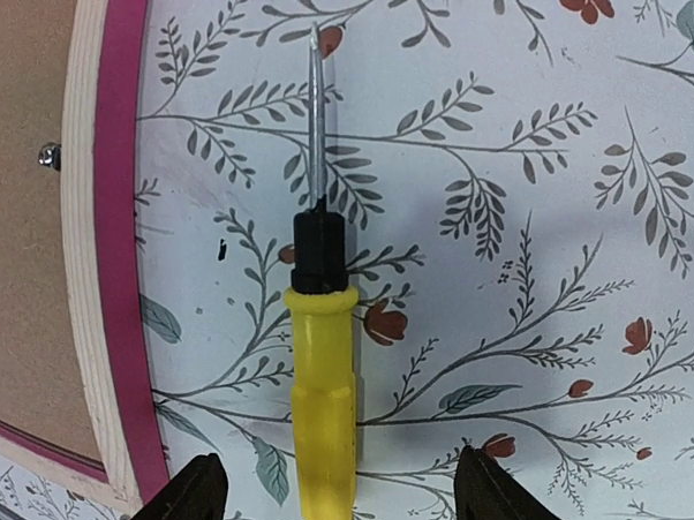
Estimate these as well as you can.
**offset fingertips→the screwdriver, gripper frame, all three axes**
0.00 m left, 0.04 m up, 0.02 m forward

